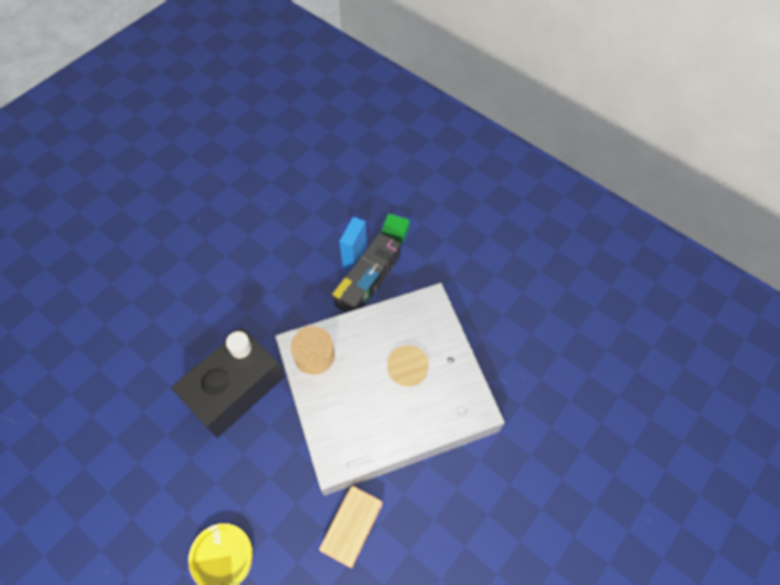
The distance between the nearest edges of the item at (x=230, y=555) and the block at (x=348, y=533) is 5.8 cm.
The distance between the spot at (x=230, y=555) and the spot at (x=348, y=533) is 10.2 cm.
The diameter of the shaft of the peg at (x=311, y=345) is 3.9 cm.
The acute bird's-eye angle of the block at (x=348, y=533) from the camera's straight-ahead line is 26°.
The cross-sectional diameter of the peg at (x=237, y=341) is 1.9 cm.
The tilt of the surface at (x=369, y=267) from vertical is 89°.
